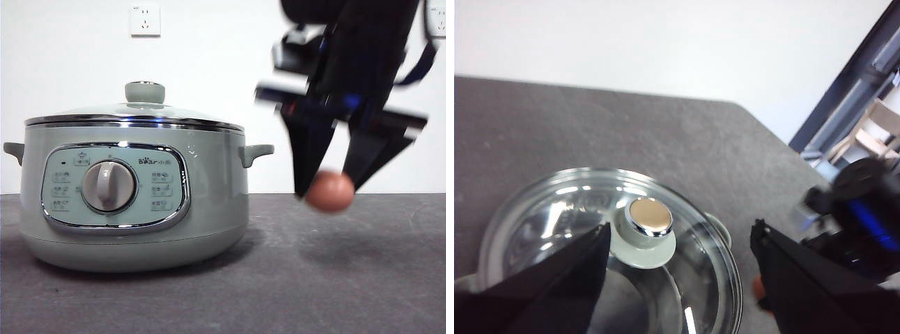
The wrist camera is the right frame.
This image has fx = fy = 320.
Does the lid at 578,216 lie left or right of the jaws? I'd say left.
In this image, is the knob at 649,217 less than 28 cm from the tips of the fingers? yes
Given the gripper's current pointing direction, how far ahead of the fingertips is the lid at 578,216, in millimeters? It's 203 mm.
